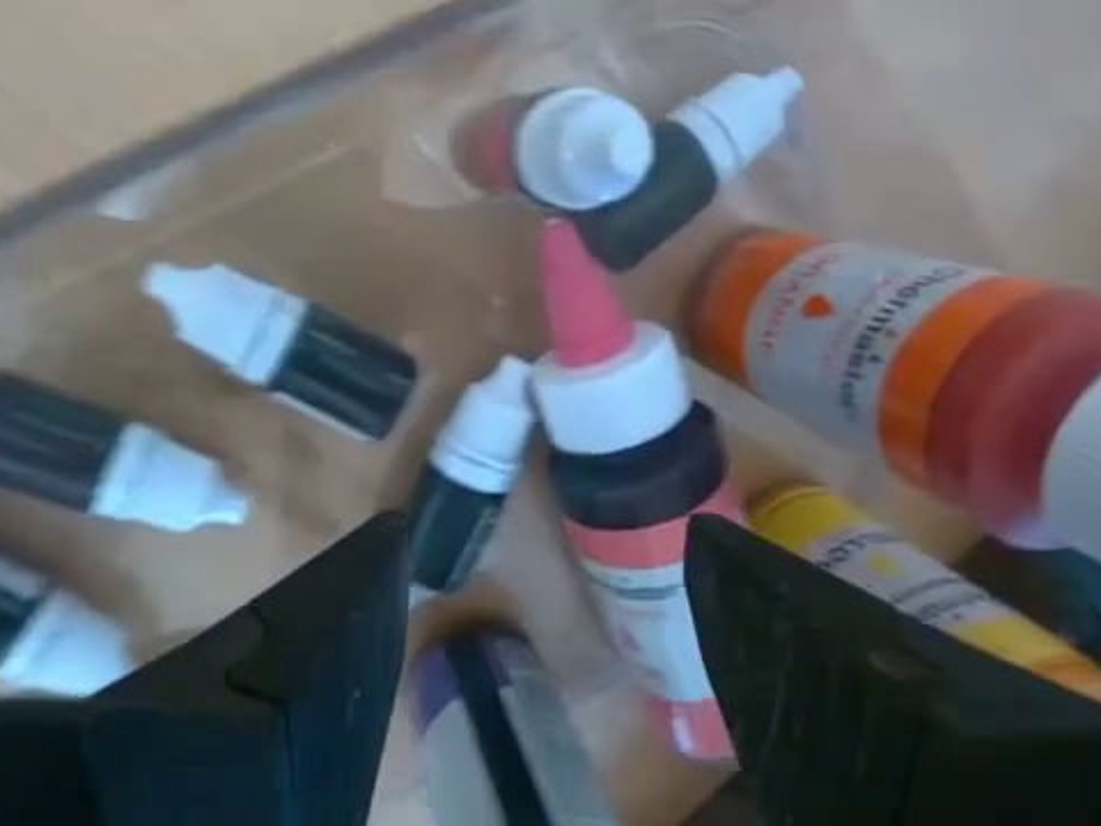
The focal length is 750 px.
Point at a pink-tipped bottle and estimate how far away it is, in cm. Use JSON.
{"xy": [636, 457], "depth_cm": 13.3}
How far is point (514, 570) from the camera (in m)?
0.173
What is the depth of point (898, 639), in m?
0.065
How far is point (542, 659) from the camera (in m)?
0.185
